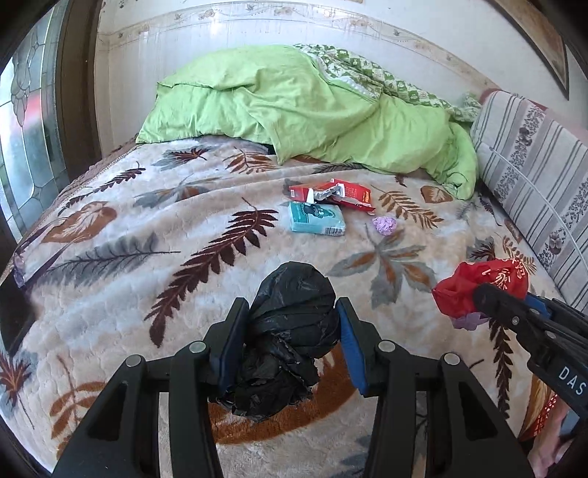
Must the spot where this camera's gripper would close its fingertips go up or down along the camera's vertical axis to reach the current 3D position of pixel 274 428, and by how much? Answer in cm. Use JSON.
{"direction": "down", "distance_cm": 9.1}

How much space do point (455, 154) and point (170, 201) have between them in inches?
31.70

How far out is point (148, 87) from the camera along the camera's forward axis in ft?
2.10

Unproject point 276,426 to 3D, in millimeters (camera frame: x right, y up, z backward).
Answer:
(-11, -125, -119)

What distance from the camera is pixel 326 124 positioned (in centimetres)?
48.7

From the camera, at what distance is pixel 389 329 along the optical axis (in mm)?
196

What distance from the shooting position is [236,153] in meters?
0.48

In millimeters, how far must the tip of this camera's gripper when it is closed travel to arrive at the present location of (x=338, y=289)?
115

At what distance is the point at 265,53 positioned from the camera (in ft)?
1.53

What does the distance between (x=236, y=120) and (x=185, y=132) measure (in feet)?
0.52

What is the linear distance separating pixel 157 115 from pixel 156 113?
21 millimetres

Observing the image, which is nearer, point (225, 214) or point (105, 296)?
point (105, 296)

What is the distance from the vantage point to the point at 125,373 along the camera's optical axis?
54 mm

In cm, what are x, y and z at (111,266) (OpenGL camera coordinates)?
(-21.0, -2.4, -20.0)

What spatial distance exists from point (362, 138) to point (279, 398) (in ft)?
2.01

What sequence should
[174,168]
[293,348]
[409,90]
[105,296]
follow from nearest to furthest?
[293,348]
[105,296]
[174,168]
[409,90]

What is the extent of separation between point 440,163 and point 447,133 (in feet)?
0.36

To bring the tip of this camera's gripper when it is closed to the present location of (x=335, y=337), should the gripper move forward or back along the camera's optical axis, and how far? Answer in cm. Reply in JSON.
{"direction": "back", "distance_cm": 2.9}

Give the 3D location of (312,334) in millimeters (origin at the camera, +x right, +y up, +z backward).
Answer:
(9, -41, -97)

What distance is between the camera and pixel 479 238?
36.8 cm

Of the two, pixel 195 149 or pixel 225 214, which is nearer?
pixel 225 214

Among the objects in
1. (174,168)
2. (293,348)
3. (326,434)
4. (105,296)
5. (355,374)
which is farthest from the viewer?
(174,168)

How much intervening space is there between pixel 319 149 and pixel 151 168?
40.8 centimetres

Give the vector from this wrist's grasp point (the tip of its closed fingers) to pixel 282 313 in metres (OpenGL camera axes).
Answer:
(-0.004, 0.003, 0.028)

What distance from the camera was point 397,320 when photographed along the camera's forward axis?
0.676 ft

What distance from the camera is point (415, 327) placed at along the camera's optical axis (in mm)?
199
